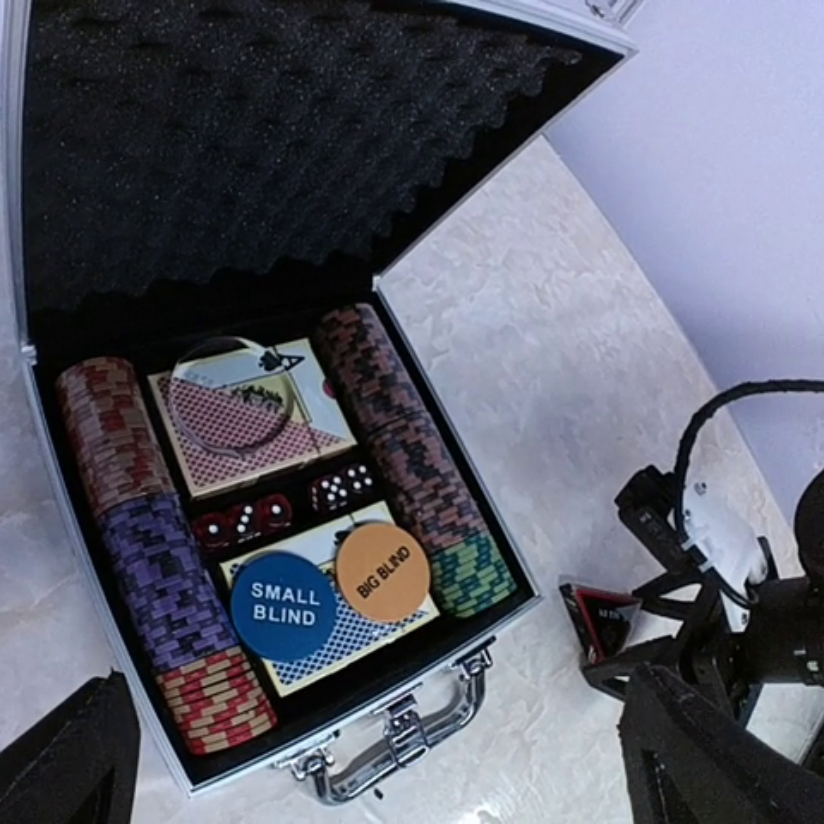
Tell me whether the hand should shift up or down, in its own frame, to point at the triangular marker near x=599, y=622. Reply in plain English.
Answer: Move down.
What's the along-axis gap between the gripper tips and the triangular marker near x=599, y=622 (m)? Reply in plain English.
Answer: 0.19m ahead.
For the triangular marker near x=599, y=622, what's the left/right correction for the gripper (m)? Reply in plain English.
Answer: Best guess: 0.14m to the right.
